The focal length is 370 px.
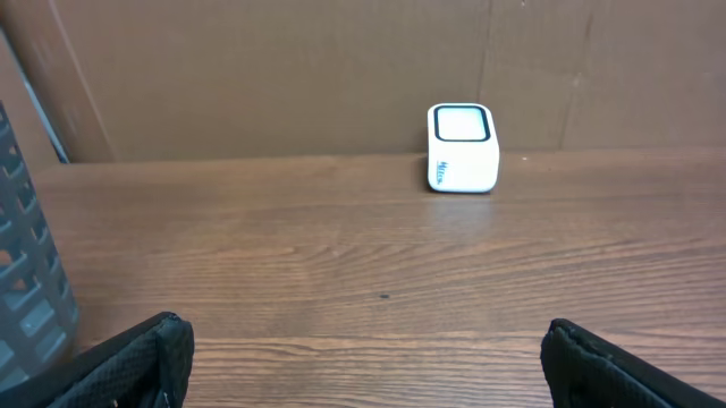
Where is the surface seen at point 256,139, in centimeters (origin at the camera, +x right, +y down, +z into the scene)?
(-18.6, -11.3, 64.0)

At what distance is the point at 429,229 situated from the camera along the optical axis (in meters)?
0.429

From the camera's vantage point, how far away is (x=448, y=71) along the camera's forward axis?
564 mm

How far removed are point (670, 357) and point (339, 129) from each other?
502mm

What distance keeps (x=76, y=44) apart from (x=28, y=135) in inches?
7.80

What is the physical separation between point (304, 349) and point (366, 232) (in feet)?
0.545

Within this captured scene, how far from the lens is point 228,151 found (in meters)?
0.654

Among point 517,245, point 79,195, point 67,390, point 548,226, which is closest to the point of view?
point 67,390

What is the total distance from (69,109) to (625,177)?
0.904 m

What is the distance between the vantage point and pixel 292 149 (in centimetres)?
64.4

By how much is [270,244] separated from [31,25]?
1.805ft

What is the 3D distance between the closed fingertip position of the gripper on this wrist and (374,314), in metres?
0.233

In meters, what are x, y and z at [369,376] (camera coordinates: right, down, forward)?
(0.004, 0.126, 0.269)

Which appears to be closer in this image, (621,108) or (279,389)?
(279,389)

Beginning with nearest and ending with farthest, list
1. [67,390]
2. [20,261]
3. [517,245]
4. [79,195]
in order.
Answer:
[67,390] → [20,261] → [517,245] → [79,195]

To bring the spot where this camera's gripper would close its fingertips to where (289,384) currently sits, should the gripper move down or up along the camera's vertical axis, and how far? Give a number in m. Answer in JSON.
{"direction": "down", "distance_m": 0.097}

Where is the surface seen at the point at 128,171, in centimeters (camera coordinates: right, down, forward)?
(-38.8, -5.5, 60.3)

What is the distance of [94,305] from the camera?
13.42 inches

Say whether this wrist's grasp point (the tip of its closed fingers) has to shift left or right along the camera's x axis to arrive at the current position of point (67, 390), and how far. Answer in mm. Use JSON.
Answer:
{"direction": "left", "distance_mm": 48}

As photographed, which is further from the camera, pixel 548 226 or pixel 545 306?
pixel 548 226

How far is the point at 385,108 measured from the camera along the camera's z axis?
23.55 inches

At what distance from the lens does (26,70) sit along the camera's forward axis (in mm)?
607

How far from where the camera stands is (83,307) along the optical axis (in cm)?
33.9

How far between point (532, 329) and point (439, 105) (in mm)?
345

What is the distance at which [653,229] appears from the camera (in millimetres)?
412

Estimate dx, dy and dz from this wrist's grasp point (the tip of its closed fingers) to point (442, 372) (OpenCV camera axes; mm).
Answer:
(59, 90, 175)
